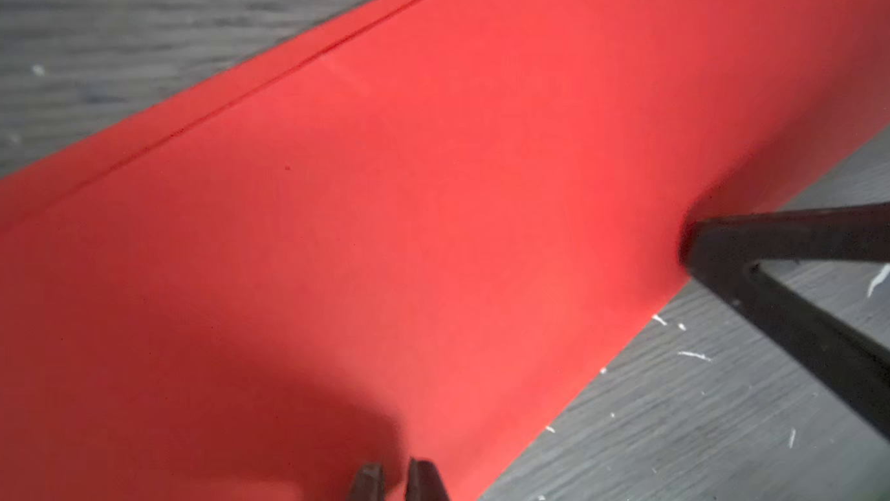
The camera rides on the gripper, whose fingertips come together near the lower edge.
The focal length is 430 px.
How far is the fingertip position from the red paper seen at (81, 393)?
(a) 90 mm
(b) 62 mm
(b)
